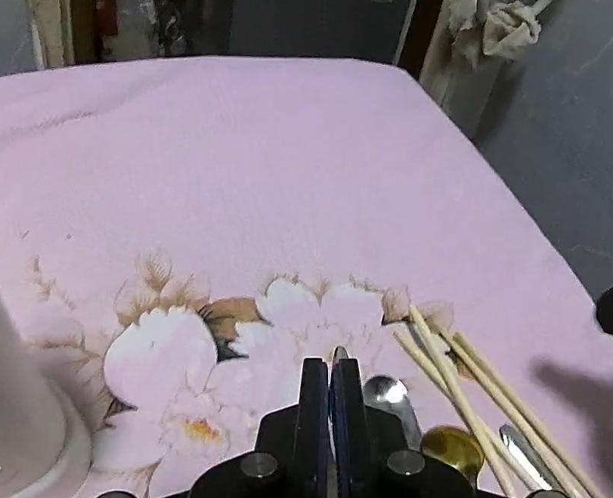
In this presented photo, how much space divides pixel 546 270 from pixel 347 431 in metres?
0.245

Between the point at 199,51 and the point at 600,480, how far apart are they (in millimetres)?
1422

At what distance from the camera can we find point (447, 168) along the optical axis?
337mm

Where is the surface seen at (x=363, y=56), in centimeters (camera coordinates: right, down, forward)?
(15.3, -52.6, 118.9)

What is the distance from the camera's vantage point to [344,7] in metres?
1.050

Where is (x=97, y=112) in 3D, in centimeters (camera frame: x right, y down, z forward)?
(-15.1, -9.7, 30.0)

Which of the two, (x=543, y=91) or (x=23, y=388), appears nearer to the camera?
(x=23, y=388)

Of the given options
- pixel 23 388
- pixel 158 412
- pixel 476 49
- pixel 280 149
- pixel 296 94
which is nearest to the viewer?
pixel 23 388

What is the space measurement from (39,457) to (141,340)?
0.076 meters

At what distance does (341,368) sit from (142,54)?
1.606 m

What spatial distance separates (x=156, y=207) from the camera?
253mm

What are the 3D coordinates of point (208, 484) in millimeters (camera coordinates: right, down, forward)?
(-17, 40, 72)

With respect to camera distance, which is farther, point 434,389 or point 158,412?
point 434,389

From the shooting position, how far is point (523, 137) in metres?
0.828

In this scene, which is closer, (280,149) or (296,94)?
(280,149)

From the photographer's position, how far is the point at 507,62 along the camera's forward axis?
2.690ft

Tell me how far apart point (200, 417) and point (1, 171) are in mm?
199

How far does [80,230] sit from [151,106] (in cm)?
12.7

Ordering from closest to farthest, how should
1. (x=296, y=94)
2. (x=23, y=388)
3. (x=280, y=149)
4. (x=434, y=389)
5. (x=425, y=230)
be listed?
(x=23, y=388)
(x=434, y=389)
(x=425, y=230)
(x=280, y=149)
(x=296, y=94)

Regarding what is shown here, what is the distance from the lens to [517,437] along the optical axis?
189mm

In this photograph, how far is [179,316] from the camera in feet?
0.672

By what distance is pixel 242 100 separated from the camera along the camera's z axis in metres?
0.345

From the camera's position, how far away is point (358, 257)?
0.258 metres
